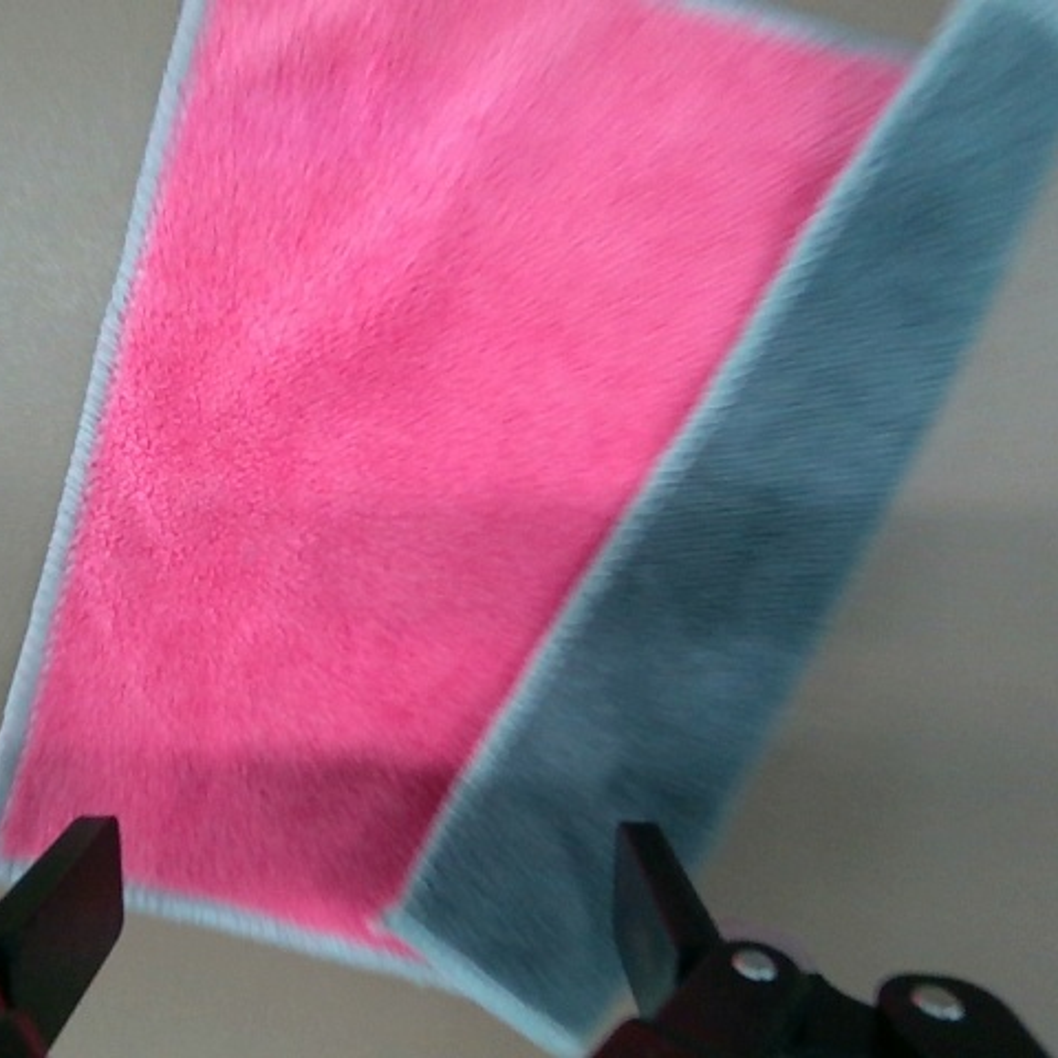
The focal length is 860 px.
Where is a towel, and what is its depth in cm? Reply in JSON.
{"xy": [428, 441], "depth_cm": 19.9}
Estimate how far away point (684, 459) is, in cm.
19.6
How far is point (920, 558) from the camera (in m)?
0.203
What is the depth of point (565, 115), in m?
0.187
